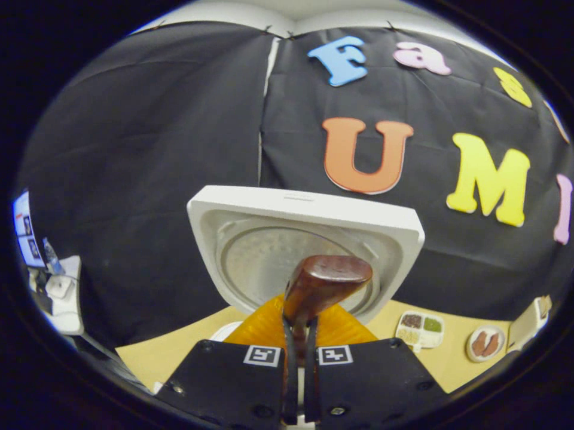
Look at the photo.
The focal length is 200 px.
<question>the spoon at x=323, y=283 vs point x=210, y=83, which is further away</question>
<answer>point x=210, y=83</answer>
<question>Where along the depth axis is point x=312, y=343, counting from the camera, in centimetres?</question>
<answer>7</answer>
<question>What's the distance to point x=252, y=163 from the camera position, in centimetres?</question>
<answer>80</answer>
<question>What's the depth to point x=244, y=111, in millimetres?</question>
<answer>652</answer>
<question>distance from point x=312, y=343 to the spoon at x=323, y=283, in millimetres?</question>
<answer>40</answer>
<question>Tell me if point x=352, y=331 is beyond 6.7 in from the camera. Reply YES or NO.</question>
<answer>NO</answer>
